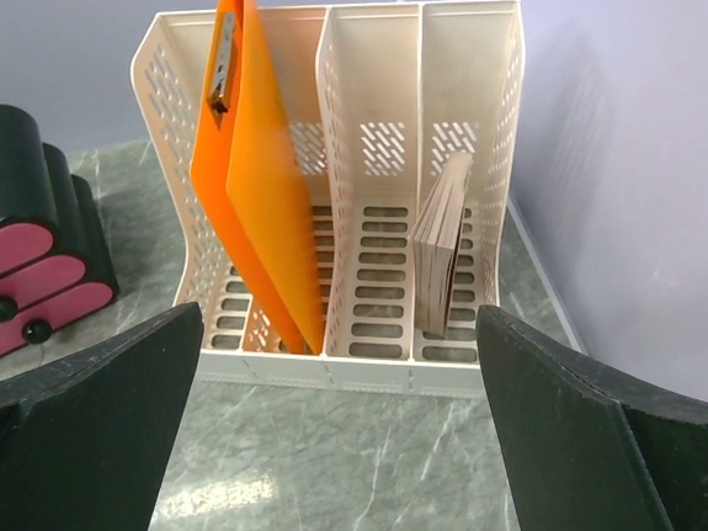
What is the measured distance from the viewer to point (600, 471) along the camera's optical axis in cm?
7.4

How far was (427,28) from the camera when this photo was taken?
418 millimetres

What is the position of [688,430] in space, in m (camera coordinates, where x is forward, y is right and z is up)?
(0.055, 0.038, -0.019)

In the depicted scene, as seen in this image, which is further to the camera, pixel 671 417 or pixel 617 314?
pixel 617 314

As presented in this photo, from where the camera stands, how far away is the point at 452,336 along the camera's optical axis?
0.531m

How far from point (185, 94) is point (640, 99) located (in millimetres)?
414

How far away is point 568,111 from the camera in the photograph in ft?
1.603

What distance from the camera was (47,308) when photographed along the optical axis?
546 mm

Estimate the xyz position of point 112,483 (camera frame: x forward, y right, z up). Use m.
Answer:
(0.097, -0.049, -0.044)

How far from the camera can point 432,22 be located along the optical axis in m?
0.413

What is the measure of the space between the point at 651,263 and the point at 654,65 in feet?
0.524

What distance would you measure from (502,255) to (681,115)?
0.267 metres

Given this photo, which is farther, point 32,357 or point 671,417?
point 32,357

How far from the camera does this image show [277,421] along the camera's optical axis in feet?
1.666

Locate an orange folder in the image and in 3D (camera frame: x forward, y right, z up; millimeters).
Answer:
(259, 197), at (348, -68, 49)

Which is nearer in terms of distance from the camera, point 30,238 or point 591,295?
point 30,238

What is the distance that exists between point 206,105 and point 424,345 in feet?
1.123

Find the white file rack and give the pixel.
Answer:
[344,208]

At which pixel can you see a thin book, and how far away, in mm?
(442, 259), 400 mm

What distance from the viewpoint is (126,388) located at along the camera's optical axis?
0.102m
